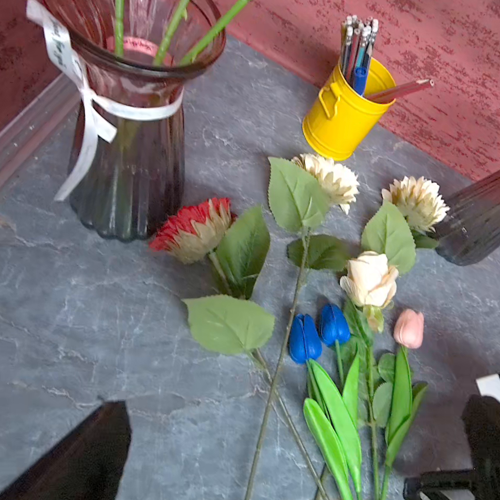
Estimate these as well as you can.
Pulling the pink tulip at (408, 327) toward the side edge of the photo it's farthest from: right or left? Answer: left
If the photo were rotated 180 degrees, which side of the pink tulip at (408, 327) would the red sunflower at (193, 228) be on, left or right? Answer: right
